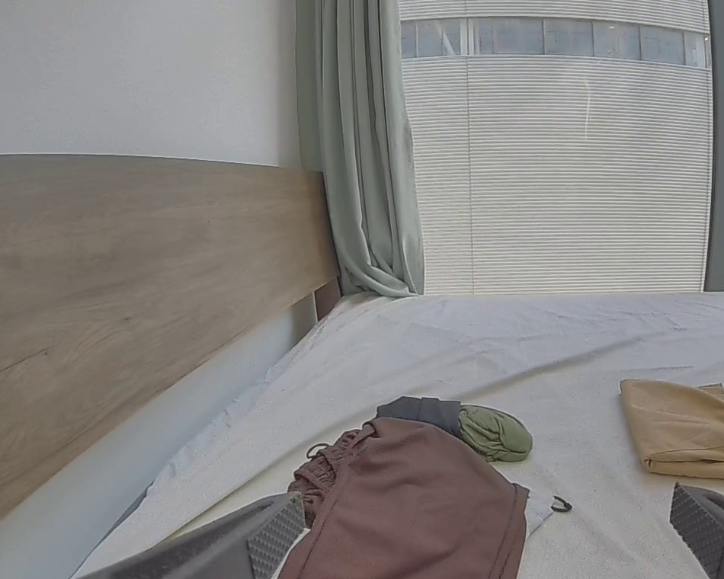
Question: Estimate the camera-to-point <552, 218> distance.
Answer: roughly 1.42 m

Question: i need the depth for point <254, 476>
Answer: roughly 0.56 m

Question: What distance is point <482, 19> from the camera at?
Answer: roughly 1.32 m

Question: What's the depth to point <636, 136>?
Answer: roughly 1.26 m

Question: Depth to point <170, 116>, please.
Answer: roughly 0.79 m

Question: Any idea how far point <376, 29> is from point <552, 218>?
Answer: roughly 0.98 m

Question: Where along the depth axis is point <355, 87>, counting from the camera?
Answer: roughly 1.31 m

